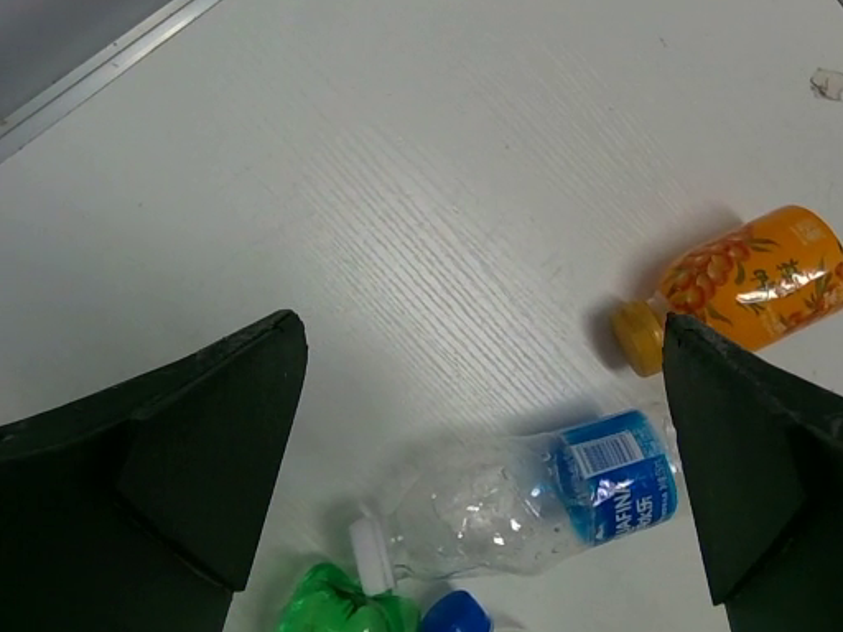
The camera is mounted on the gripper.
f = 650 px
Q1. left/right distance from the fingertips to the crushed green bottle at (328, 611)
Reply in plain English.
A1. Around 6.8 cm left.

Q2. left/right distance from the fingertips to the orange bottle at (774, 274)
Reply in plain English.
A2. Around 13.7 cm right.

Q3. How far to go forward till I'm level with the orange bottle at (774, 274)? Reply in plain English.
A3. Around 11.3 cm to go.

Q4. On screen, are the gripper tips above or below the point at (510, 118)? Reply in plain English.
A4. The gripper tips appear below the point at (510, 118) in the image.

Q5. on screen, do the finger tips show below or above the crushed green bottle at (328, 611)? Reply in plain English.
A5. In the picture, the finger tips are above the crushed green bottle at (328, 611).

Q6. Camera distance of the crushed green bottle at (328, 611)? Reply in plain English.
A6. The crushed green bottle at (328, 611) sits about 26.6 cm away.

